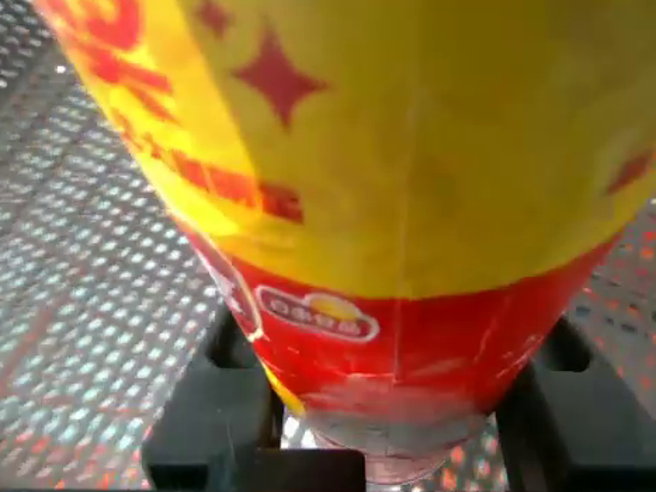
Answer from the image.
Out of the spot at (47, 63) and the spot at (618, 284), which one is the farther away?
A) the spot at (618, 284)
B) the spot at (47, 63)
B
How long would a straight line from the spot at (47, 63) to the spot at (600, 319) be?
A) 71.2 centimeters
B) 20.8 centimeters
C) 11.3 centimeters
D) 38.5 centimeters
D
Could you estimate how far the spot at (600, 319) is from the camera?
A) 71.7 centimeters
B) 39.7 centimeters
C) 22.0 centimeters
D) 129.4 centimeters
C
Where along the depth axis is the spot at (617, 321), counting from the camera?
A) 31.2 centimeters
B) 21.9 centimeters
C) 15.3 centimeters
B
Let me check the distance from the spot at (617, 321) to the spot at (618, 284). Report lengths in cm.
1.8 centimeters
